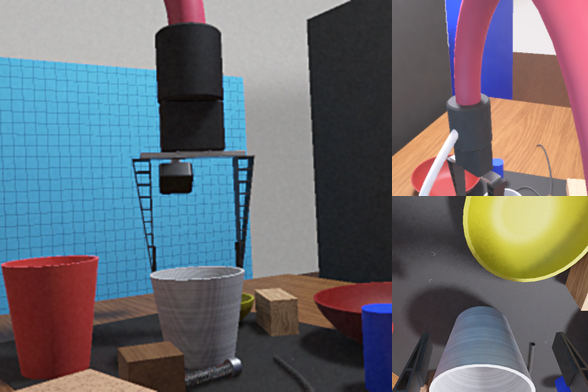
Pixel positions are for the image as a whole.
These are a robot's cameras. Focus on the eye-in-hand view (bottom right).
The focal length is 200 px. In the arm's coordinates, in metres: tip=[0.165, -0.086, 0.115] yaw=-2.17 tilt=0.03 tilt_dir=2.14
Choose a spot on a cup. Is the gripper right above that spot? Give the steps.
Cup: at (482, 348)
Spot straight below the gripper: (488, 283)
Error right in the image: about -0.007 m
Error up in the image: about -0.019 m
Image right, in the arm's axes = (cos(yaw), sin(yaw)) = (cos(-2.17), sin(-2.17)) = (-0.564, -0.826)
Image up, in the arm's axes = (-sin(yaw), cos(yaw)) = (0.826, -0.564)
Move = error right * image right + error up * image up = -0.007 * (-0.564, -0.826) + (-0.019) * (0.826, -0.564) = (-0.012, 0.016) m
New position = tip + move = (0.165, -0.086) + (-0.012, 0.016) = (0.153, -0.070) m
Length of the move = sqrt((-0.012)^2 + 0.016^2) = 0.02000 m
Lined up (within 0.02 m)? 0.02000 >= 0.02, so no
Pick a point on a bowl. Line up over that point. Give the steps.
Bowl: at (532, 233)
Spot straight below the gripper: (488, 283)
Error right in the image: about 0.034 m
Error up in the image: about 0.053 m
Image right, in the arm's axes = (cos(yaw), sin(yaw)) = (cos(-2.17), sin(-2.17)) = (-0.564, -0.826)
Image up, in the arm's axes = (-sin(yaw), cos(yaw)) = (0.826, -0.564)
Move = error right * image right + error up * image up = 0.034 * (-0.564, -0.826) + 0.053 * (0.826, -0.564) = (0.025, -0.058) m
New position = tip + move = (0.165, -0.086) + (0.025, -0.058) = (0.190, -0.144) m
Length of the move = sqrt(0.025^2 + (-0.058)^2) = 0.063 m
Lined up already (within 0.02 m)? 0.063 >= 0.02, so no
